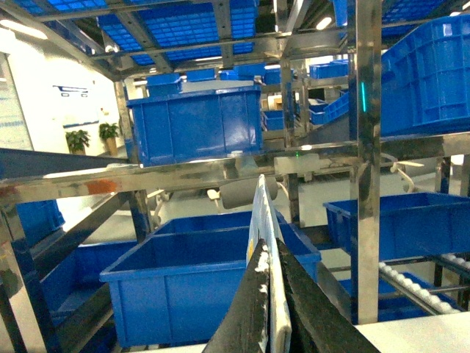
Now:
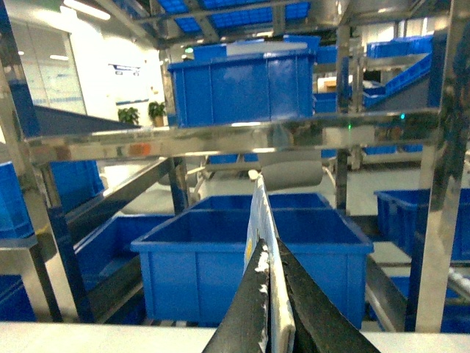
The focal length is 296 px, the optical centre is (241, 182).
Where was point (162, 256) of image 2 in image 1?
[132, 283]
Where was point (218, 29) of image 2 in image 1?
[171, 62]
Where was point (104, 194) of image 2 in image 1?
[67, 227]
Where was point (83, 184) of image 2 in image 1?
[43, 219]
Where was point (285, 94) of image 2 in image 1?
[237, 125]
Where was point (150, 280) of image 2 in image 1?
[121, 308]
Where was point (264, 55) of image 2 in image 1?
[216, 91]
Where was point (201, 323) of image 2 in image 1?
[173, 344]
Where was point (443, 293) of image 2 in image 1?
[376, 290]
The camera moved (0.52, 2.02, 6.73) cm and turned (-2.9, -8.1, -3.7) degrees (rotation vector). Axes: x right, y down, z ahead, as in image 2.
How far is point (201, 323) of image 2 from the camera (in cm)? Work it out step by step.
Same point in image 1: (173, 344)
Lens distortion: small
Without the rotation = (173, 344) rotated by (2.9, 8.1, 3.7) degrees = (208, 318)
Parallax in x = 208 − 201 = 7 px, too small to triangulate
Depth by eye ≈ 62.6 cm
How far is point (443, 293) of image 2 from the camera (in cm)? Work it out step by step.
Same point in image 1: (376, 290)
Lens distortion: small
Without the rotation = (376, 290) rotated by (2.9, 8.1, 3.7) degrees = (420, 291)
Parallax in x = 420 − 443 = -23 px
Pixels from centre = 420 − 241 = 179 px
Depth = (focal length × move right − pixels from centre × move ahead) / parallax = (296 × 0.52 − 179 × 6.73) / (-23) = (153.92 − 1204.67) / (-23) = -1050.75 / (-23) = 45.7 cm
